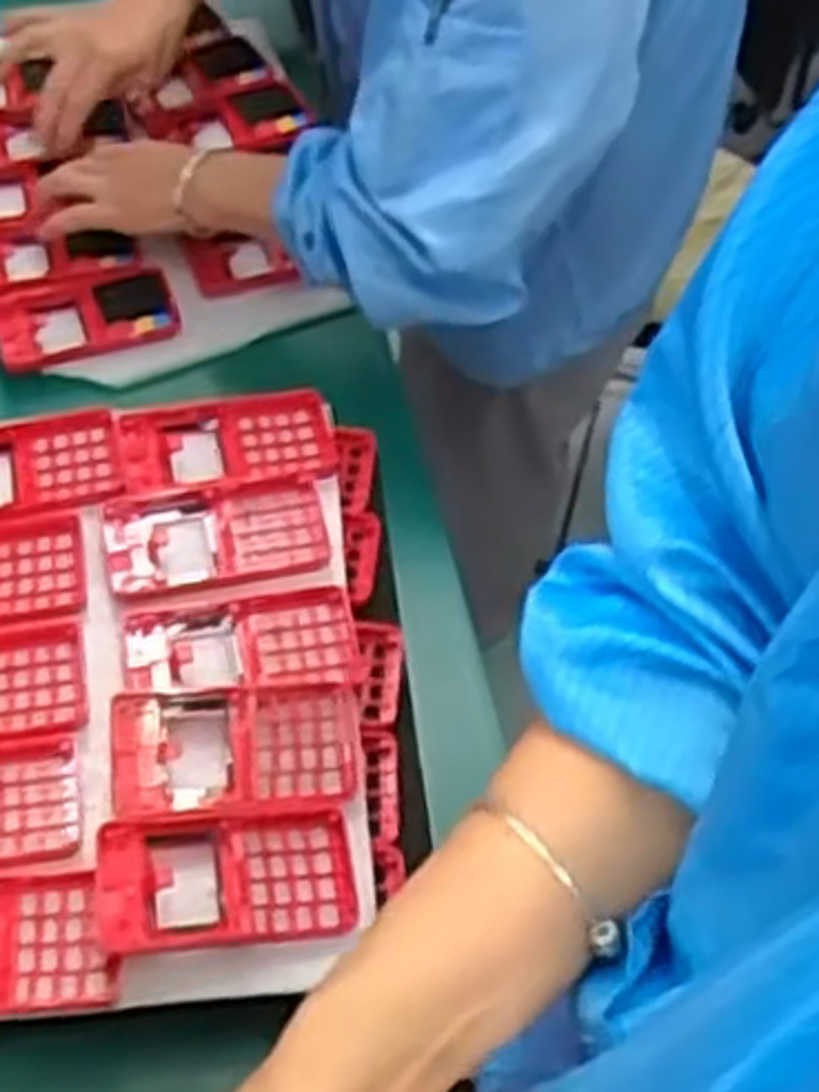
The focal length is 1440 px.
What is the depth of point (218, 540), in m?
0.80
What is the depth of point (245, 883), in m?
0.68
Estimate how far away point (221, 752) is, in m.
0.72
